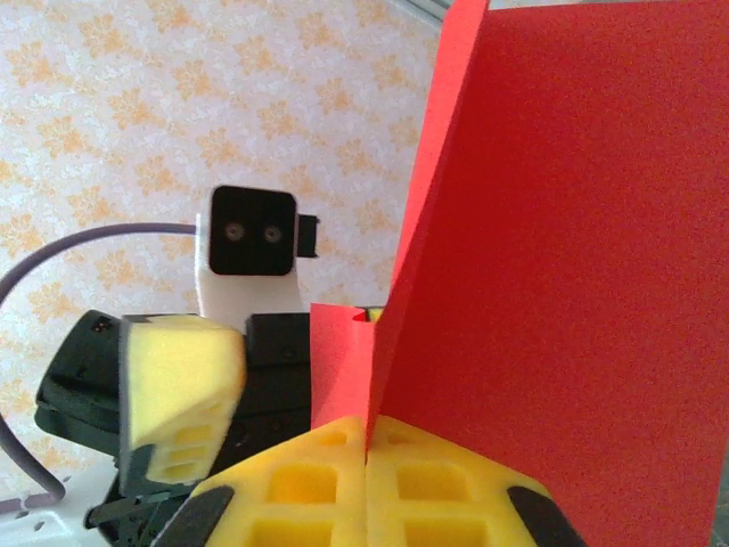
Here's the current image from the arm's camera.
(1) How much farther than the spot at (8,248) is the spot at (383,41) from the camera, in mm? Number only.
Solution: 98
